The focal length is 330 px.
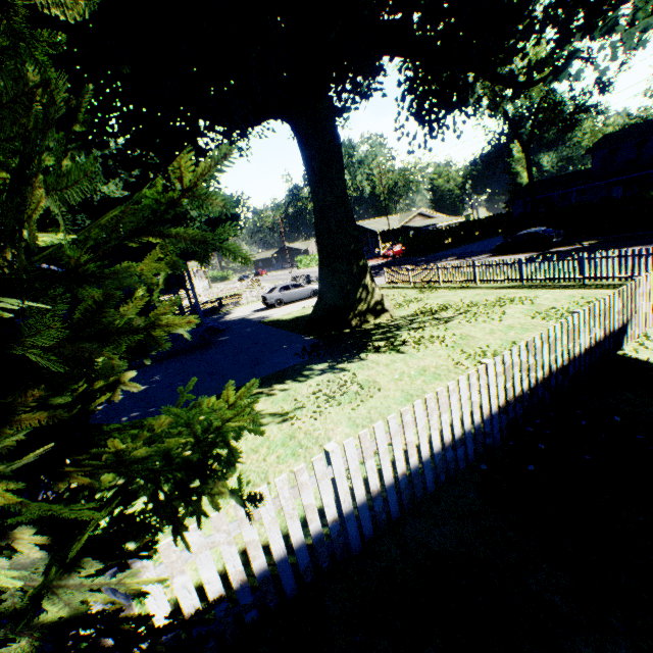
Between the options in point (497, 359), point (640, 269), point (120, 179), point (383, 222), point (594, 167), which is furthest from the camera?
point (383, 222)

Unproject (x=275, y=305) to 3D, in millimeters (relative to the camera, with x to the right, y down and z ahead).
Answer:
(-3838, -1590, 24812)

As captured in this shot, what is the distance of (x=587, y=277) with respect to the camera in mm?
13562

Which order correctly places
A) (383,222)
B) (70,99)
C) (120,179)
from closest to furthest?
(70,99) → (120,179) → (383,222)

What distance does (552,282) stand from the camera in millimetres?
14781

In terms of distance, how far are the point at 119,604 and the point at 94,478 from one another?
1.05 meters

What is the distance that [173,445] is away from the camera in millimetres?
2107

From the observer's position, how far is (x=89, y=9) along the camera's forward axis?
3.59ft

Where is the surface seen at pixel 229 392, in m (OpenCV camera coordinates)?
(-0.97, 0.66, 3.26)

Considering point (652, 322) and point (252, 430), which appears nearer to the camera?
point (252, 430)

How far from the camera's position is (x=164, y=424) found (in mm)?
3336

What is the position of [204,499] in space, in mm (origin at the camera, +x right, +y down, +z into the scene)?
(-2090, 2965, 5598)

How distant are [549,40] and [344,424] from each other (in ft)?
39.5

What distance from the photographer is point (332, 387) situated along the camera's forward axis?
8961 millimetres

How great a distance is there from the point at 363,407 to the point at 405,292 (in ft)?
46.1

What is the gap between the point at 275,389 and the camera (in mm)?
9641

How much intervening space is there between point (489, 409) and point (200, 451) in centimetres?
457

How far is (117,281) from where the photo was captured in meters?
2.41

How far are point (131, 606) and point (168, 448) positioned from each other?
1.85 metres

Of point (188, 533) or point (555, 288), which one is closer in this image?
point (188, 533)

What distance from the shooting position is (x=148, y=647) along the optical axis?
2375 mm

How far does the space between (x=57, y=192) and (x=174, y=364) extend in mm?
15175

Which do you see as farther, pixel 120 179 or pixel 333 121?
pixel 120 179
